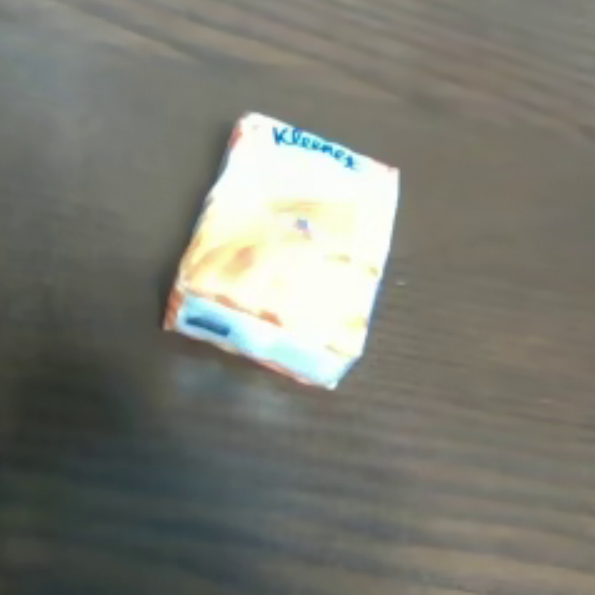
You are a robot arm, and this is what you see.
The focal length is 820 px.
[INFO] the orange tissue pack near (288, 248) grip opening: 5 centimetres
